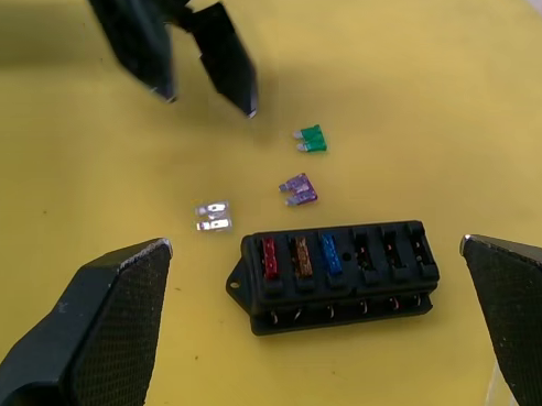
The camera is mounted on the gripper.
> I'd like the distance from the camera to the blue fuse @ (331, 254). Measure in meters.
roughly 0.201 meters
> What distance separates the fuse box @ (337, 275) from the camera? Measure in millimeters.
roughly 197 millimeters
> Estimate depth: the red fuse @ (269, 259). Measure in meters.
roughly 0.197 meters
